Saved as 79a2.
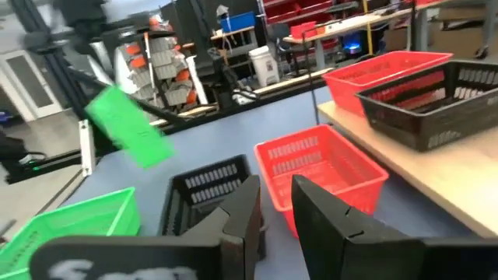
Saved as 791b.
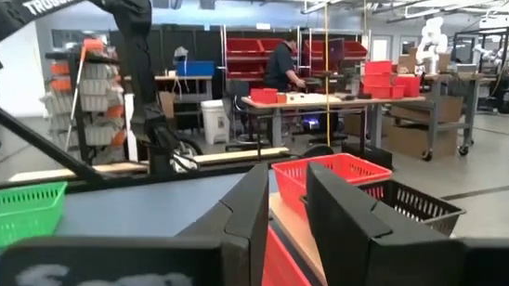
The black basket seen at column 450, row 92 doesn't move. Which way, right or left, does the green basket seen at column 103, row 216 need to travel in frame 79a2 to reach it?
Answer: Right
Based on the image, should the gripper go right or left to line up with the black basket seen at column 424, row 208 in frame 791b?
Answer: Right
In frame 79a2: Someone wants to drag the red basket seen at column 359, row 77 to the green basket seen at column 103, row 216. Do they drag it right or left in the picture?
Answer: Left
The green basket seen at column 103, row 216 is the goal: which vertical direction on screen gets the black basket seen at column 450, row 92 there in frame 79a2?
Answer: Down
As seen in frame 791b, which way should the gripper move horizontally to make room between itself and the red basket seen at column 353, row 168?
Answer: Left
